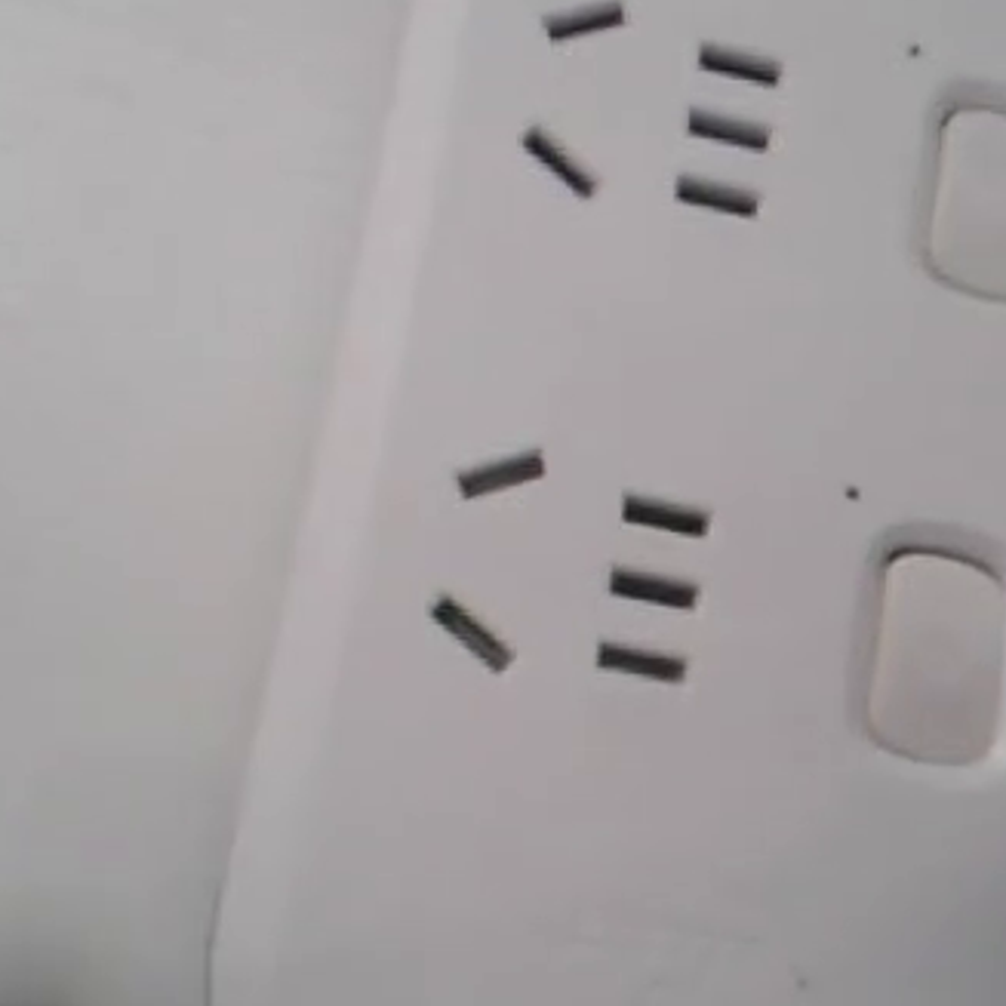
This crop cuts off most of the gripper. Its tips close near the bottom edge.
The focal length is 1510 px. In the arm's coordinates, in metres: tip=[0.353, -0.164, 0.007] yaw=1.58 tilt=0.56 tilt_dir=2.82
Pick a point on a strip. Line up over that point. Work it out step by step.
Strip: pixel (709, 687)
Going straight down, the gripper lands at: (538, 962)
Offset right in the image ≈ 0.015 m
Offset up in the image ≈ 0.022 m
Image right, in the arm's axes = (cos(yaw), sin(yaw)) = (cos(1.58), sin(1.58)) = (-0.009, 1.000)
Image up, in the arm's axes = (-sin(yaw), cos(yaw)) = (-1.000, -0.009)
Move = offset right × image right + offset up × image up = 0.015 × (-0.009, 1.000) + 0.022 × (-1.000, -0.009) = (-0.022, 0.015) m
New position = tip + move = (0.353, -0.164) + (-0.022, 0.015) = (0.331, -0.149) m
Length of the move = √((-0.022)² + 0.015²) = 0.027 m
Lined up before moving (within 0.02 m)? 0.027 ≥ 0.02, so no
